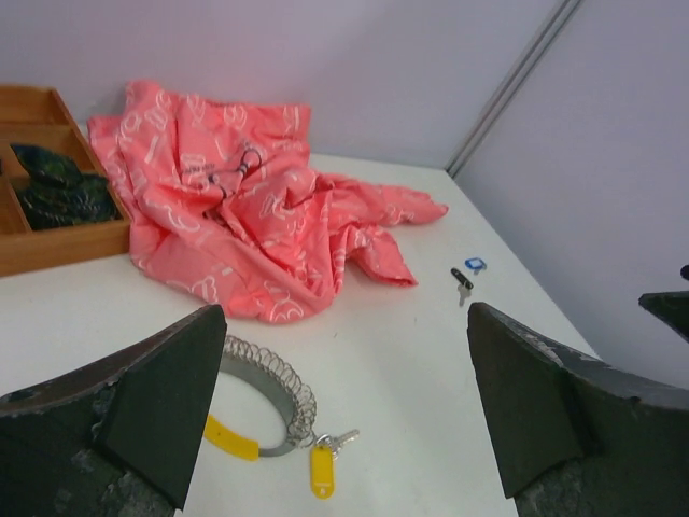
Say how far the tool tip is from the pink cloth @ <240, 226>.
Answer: The pink cloth lies roughly 0.408 m from the fingertips.
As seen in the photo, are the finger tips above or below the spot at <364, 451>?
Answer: The finger tips appear above the spot at <364, 451> in the photo.
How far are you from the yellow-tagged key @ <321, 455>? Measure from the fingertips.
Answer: Distance from the fingertips to the yellow-tagged key @ <321, 455>: 0.308 m.
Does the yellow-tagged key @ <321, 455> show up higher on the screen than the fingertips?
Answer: No.
